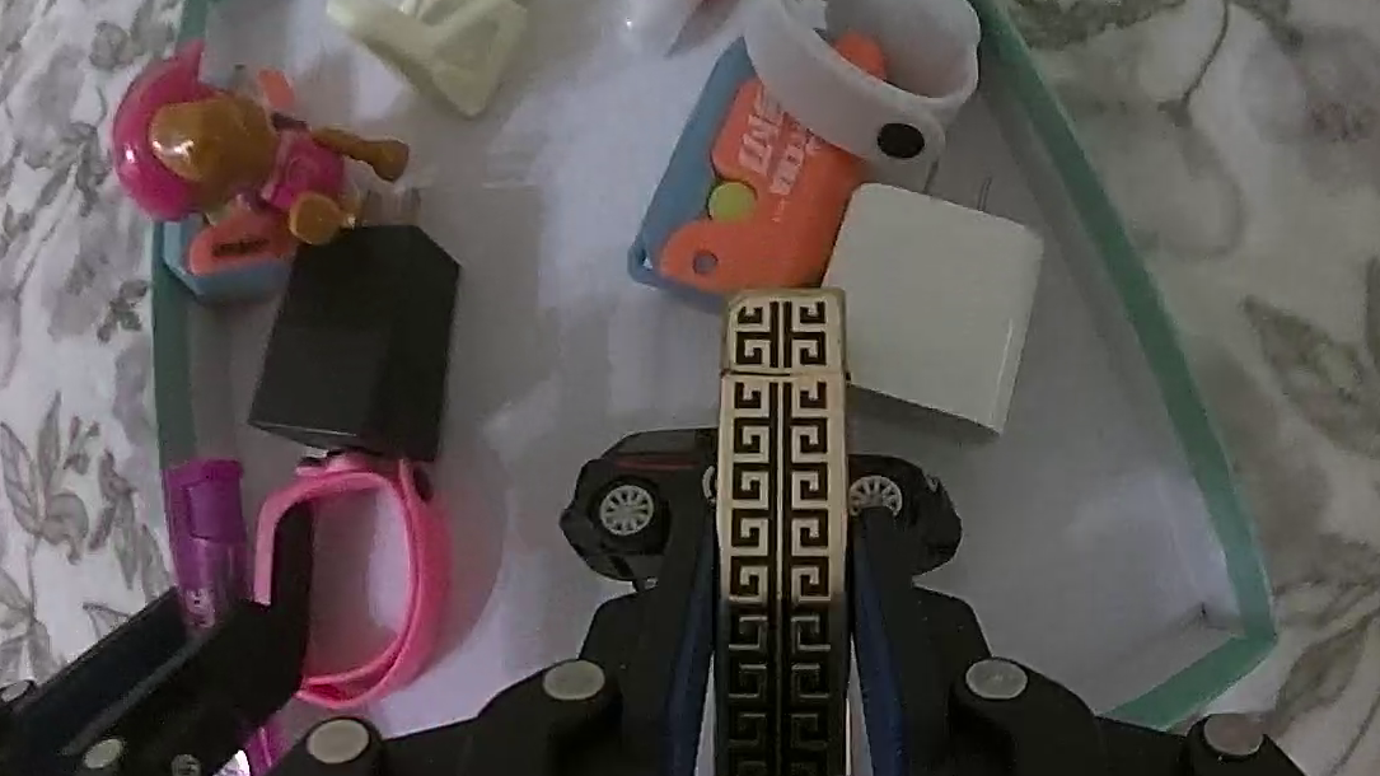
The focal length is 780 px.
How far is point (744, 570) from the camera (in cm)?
11.0
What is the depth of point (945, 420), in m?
0.156
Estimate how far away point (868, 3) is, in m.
0.165
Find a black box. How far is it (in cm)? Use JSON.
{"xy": [360, 342], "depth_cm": 15.4}
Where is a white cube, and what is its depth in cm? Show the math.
Position in the image: (939, 304)
Endpoints: (826, 277), (1026, 334)
Apparent size = sqrt((1026 - 826)^2 + (334 - 277)^2) = 208 px
Real size: about 4.0 cm
Depth = focal length * real size / apparent size = 780 * 4.0 / 208 = 15.0 cm
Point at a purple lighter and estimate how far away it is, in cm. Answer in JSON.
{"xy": [207, 540], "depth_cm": 10.9}
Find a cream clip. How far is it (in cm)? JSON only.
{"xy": [436, 24], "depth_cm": 17.9}
